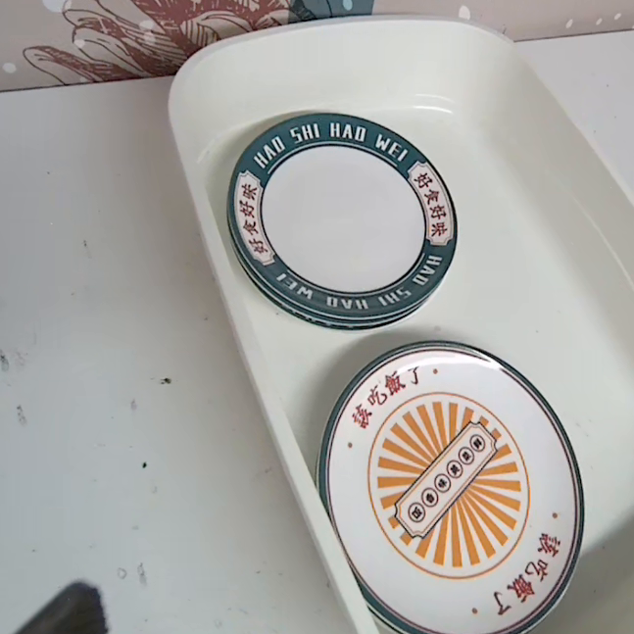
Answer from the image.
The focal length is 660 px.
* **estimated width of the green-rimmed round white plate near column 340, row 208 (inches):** 7.1
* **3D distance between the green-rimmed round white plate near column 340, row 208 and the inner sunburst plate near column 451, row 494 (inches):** 8.6
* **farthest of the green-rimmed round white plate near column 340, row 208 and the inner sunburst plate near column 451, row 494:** green-rimmed round white plate
